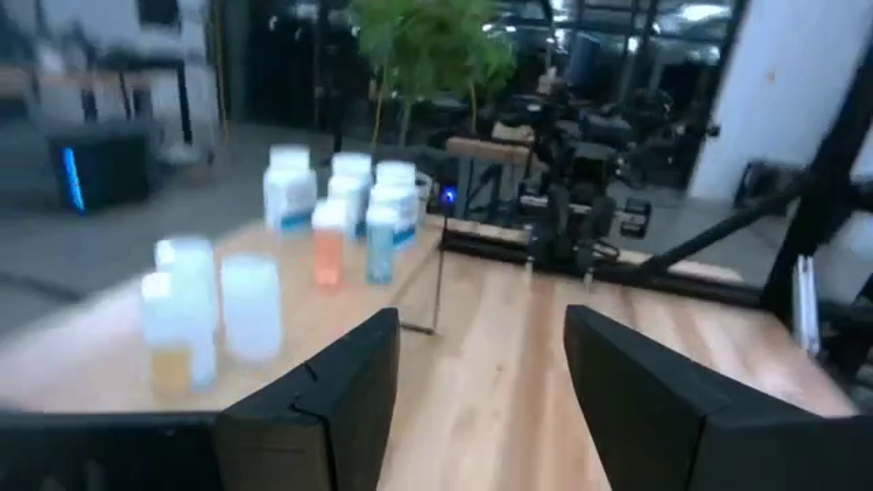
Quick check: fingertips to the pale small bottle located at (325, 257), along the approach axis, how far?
10.5 inches

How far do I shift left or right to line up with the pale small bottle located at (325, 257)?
left: 4.4 inches

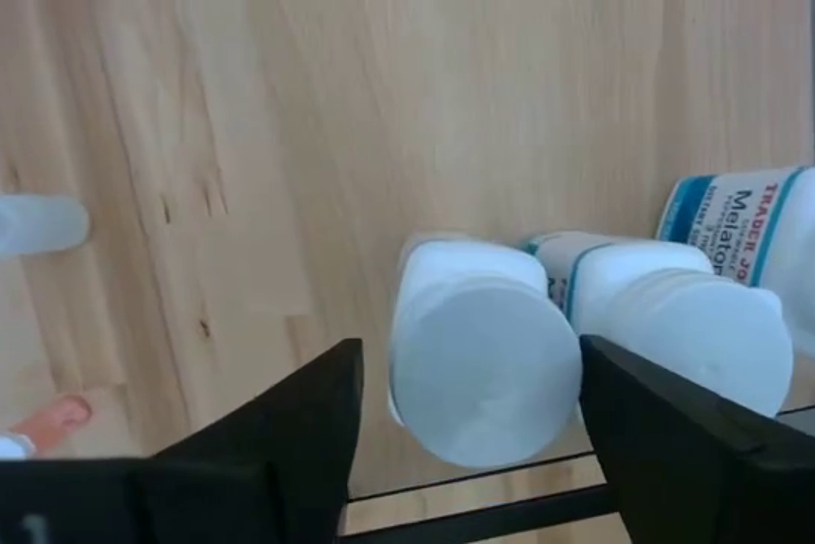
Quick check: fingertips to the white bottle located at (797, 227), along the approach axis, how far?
0.9 inches

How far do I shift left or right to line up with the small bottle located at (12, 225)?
left: 8.6 inches

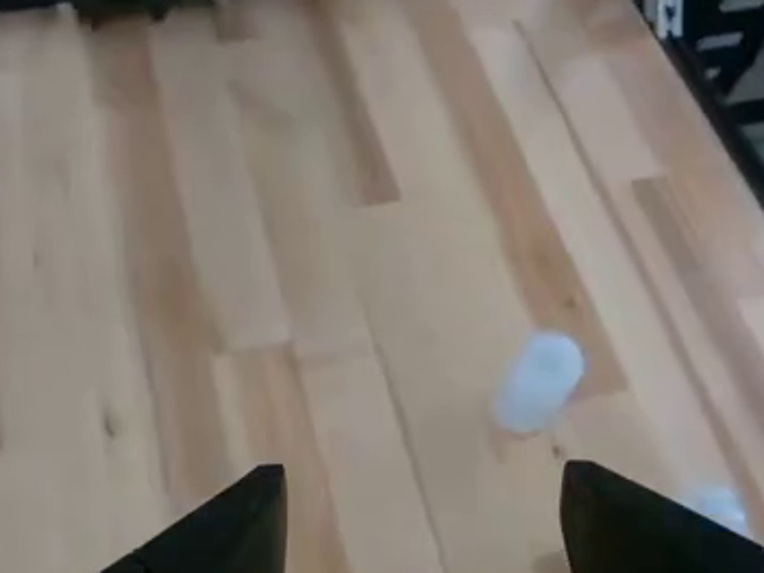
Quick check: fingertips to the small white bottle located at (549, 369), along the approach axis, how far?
8.4 inches

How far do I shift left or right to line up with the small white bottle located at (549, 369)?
right: 3.0 inches

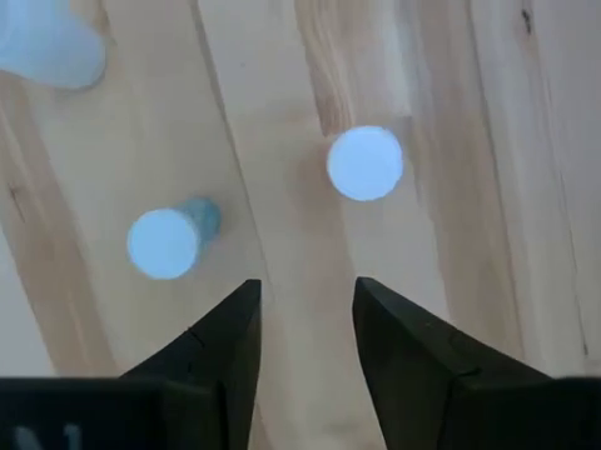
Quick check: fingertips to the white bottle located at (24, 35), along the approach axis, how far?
2.6 inches

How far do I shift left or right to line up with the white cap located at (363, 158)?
right: 0.9 inches

